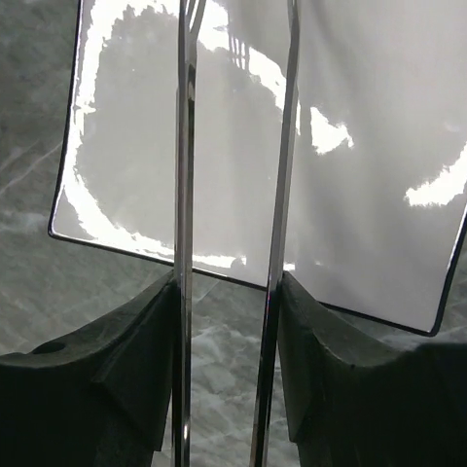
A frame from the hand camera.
Prompt: Approach-axis distance from fingertips to the bare white square plate located at (380, 126), please.
A. 3.6 cm
B. 7.6 cm
C. 1.7 cm
D. 0.8 cm
Response: B

Prompt: Test item: indicate whether the bare white square plate located at (380, 126) is located left or right of the gripper.
A. left
B. right
Response: B

